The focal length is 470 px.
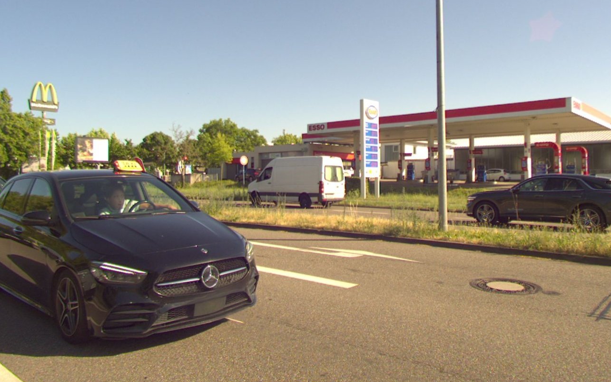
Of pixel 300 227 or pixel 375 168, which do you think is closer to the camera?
pixel 300 227

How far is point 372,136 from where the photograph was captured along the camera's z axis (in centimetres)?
3172

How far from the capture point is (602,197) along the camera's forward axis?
42.5 ft

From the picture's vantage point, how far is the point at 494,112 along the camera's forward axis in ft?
110

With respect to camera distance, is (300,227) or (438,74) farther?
(300,227)

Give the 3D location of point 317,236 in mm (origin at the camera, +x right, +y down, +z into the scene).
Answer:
(283, 990, 10842)

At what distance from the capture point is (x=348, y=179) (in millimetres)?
22939

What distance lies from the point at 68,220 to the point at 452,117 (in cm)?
3448

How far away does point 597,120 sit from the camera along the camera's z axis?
35.9 metres

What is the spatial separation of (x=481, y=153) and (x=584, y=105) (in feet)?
46.0

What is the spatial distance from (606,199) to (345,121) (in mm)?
30644

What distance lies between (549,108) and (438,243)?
1049 inches

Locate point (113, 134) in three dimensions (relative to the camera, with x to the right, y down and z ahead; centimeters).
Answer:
(-2871, -817, 7098)

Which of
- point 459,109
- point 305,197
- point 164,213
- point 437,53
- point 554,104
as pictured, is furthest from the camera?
point 459,109

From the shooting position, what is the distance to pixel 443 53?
31.9ft

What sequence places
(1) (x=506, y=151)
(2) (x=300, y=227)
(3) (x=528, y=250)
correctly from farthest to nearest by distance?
(1) (x=506, y=151), (2) (x=300, y=227), (3) (x=528, y=250)

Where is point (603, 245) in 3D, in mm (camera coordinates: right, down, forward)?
(4781, 841, 7594)

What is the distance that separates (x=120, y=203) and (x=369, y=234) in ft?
18.2

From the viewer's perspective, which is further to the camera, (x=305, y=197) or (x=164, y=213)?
(x=305, y=197)

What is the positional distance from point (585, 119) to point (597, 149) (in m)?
17.6

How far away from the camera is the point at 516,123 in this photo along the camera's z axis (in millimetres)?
36133

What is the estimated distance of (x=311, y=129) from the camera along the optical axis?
45326 mm

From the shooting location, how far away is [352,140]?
50.4 m
